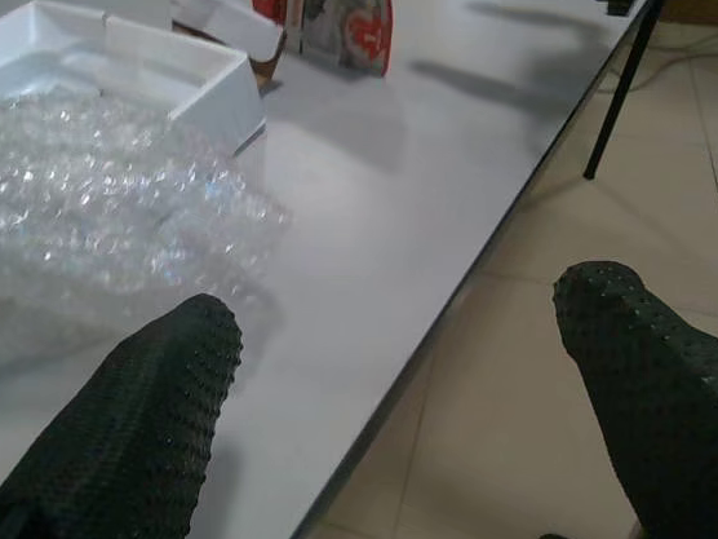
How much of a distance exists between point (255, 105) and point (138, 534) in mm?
204

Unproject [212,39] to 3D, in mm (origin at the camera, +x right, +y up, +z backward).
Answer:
(-73, 115, -263)

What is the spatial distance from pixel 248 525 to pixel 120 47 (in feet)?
0.755

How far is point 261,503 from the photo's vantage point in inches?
5.55

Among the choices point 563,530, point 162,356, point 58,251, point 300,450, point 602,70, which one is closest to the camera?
point 162,356

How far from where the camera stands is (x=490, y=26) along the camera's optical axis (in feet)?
1.006

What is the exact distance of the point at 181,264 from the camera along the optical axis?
137mm

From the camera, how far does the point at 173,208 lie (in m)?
0.136

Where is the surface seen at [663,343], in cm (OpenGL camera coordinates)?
(4.1, -1.0, -7.0)

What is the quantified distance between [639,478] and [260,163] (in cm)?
19.8

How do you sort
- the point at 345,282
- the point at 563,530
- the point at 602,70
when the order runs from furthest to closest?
1. the point at 563,530
2. the point at 602,70
3. the point at 345,282

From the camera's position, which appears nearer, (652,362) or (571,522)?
(652,362)

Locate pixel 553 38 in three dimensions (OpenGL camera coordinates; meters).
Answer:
(0.109, 0.130, -0.295)

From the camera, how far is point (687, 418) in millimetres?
65

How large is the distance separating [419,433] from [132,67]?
0.748 metres

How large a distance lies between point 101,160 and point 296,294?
77 mm

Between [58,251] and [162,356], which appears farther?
[58,251]

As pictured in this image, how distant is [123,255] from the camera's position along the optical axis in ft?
0.416

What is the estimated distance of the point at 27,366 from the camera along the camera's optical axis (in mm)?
165

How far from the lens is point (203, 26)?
0.858 ft

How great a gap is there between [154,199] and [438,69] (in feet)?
0.644

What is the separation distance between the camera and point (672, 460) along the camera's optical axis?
66 mm

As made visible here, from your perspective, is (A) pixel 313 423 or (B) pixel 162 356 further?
(A) pixel 313 423
